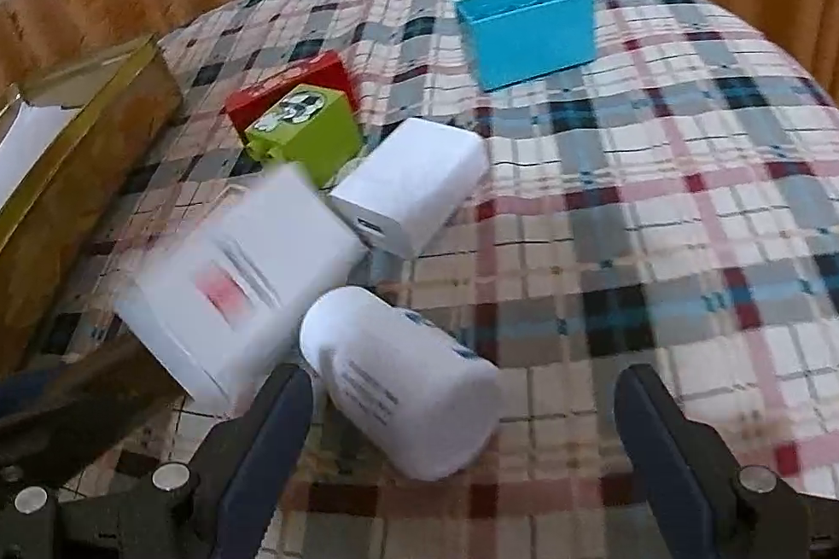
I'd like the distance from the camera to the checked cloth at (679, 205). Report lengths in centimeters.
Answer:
18 centimeters.
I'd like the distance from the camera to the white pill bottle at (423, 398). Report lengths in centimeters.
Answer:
11 centimeters.
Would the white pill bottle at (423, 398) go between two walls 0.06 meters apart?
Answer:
Yes.
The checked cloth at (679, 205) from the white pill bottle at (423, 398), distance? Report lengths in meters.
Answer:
0.12 meters.
